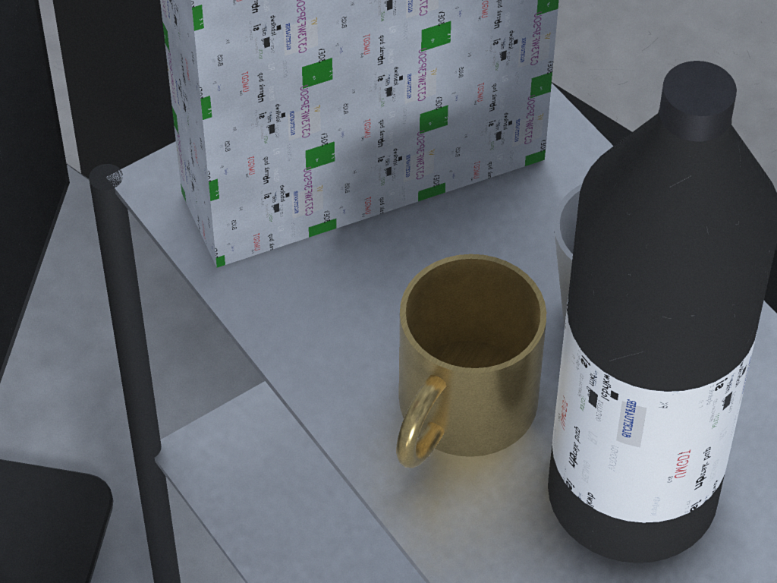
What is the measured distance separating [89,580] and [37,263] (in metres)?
0.251

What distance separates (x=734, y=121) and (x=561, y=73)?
249 mm

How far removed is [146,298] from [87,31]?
23.7cm

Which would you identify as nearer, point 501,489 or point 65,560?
point 501,489

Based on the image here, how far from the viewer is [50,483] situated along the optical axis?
185.8cm

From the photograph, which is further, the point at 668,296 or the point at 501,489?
the point at 501,489

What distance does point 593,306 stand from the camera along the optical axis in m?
1.025

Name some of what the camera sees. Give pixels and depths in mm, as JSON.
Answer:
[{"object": "mug", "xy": [469, 333], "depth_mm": 1240}]

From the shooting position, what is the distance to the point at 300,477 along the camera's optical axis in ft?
5.031

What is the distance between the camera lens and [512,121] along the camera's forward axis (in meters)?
1.284

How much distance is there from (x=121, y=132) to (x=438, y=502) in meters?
0.966

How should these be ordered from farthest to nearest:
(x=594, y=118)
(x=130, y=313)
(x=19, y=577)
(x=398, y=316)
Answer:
(x=19, y=577) > (x=594, y=118) > (x=130, y=313) > (x=398, y=316)

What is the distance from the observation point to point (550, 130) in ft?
4.391

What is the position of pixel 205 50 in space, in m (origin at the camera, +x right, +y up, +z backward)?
(-0.090, 0.118, -1.138)

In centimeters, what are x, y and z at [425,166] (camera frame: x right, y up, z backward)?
(2.0, 6.9, -128.4)

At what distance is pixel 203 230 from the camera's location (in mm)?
1280

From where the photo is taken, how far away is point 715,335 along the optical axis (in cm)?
101.6

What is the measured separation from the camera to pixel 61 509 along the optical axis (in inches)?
72.59
